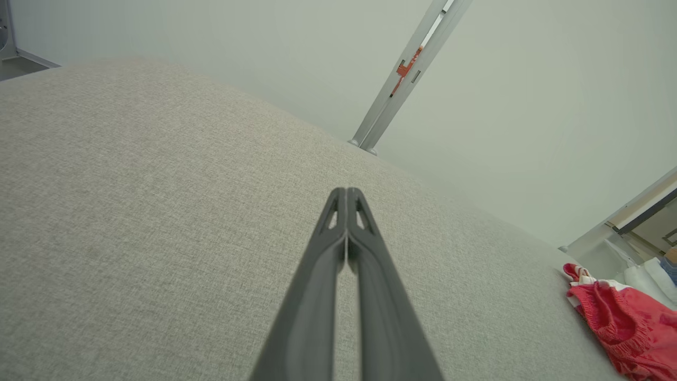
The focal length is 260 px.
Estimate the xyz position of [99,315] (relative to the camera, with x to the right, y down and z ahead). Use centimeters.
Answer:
(-14.0, 7.9, 14.2)

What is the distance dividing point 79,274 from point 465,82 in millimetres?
815

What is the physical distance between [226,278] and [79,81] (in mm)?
297

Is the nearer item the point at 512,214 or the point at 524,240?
the point at 524,240

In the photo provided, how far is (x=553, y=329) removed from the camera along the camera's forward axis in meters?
0.322

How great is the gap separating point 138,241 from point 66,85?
230 millimetres

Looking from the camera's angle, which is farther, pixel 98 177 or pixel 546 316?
pixel 546 316

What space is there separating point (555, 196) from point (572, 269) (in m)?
0.579

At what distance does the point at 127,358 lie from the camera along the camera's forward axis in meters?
0.136

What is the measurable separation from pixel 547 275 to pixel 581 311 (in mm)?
66

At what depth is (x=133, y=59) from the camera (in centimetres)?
36.8

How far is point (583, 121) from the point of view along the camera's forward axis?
74.8cm

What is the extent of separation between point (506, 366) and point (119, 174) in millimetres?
396

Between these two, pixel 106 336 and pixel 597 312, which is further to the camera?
pixel 597 312

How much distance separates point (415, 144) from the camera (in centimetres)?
81.3

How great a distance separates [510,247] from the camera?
1.449ft

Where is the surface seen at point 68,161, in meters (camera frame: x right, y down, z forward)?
(-0.219, -0.015, 0.197)

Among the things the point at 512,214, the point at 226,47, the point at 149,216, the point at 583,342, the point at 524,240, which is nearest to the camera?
the point at 149,216

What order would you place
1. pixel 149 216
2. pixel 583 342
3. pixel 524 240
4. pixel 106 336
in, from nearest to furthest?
1. pixel 106 336
2. pixel 149 216
3. pixel 583 342
4. pixel 524 240

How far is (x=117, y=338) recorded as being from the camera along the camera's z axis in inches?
5.47

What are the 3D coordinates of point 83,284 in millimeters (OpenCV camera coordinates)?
(-156, 63, 148)

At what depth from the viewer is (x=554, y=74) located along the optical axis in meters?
0.679

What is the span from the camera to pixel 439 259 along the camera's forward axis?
0.314 m
